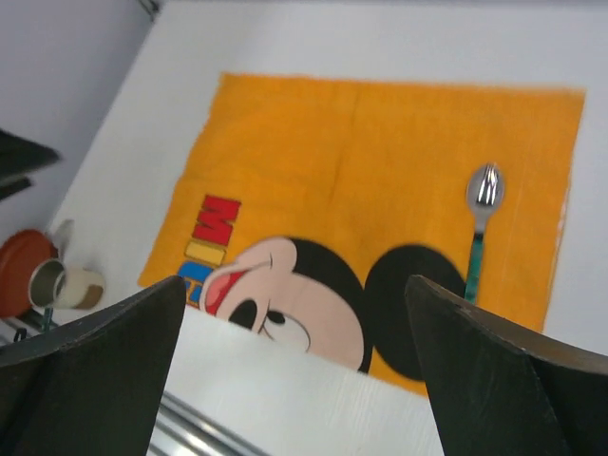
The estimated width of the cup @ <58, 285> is 66mm.
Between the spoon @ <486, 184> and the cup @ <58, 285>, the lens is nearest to the spoon.
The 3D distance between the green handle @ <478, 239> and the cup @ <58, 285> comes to 608mm.
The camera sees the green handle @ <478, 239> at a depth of 454mm.
